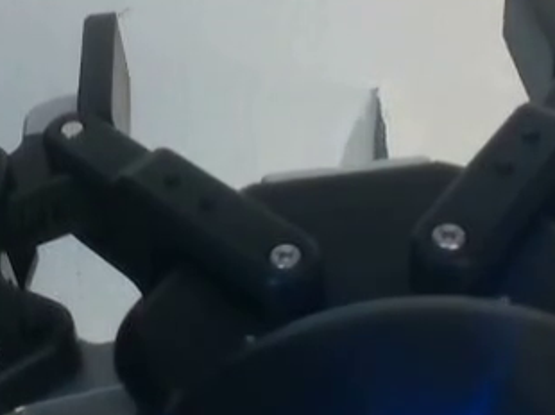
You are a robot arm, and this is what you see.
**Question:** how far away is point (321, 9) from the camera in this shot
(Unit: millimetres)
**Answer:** 612

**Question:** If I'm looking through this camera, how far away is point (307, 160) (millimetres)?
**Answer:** 681

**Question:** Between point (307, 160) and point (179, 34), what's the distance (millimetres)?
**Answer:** 119

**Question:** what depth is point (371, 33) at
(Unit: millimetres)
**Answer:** 623

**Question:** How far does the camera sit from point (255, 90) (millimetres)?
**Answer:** 646

